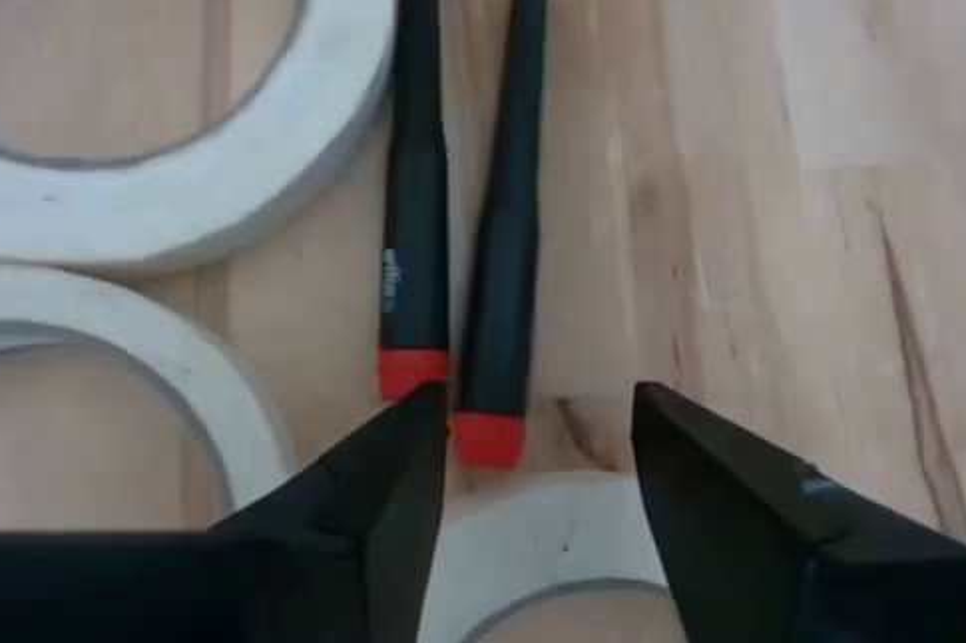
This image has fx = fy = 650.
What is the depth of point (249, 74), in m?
0.14
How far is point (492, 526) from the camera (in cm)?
11.4
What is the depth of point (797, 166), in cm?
15.5
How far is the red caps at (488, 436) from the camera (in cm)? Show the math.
Physical span ≈ 1.0 cm
Edge pixels: (488, 413), (488, 468)
Apparent span = 468 - 413 = 55 px
Depth = focal length * physical span / apparent span = 650 * 1.0 / 55 = 11.8 cm
